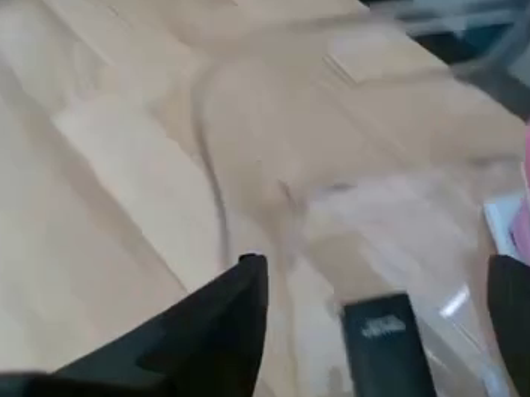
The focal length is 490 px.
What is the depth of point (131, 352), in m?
0.063
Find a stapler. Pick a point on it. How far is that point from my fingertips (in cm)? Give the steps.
Where the fingertips would meet: pixel (382, 280), depth ≈ 11.0 cm
Stapler: pixel (387, 363), depth ≈ 18.7 cm
Forward = object depth − fingertip depth = 18.7 − 11.0 = 7.7 cm
Right of the fingertips ≈ 0.9 cm
Down from the fingertips ≈ 4.6 cm
Straight-line distance = √(forward² + right² + down²) = √(7.7² + 0.9² + 4.6²) = 9.0 cm
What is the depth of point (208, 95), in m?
0.300
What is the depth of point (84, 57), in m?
0.318
